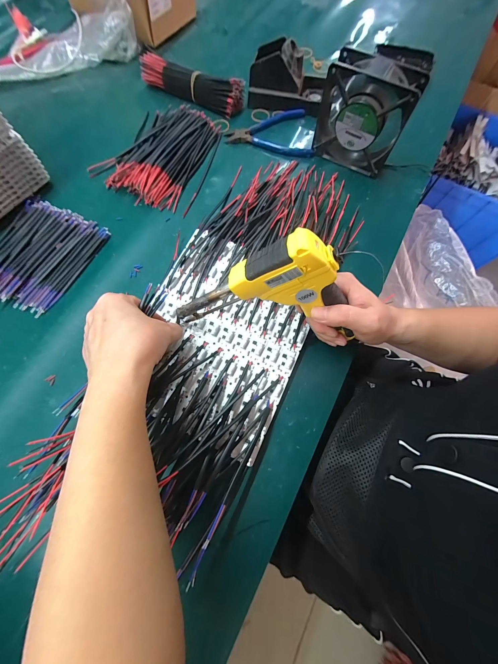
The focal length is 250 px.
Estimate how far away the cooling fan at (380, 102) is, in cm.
35.9
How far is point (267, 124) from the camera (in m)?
0.428
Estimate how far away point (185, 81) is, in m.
0.434
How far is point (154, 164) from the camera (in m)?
0.402
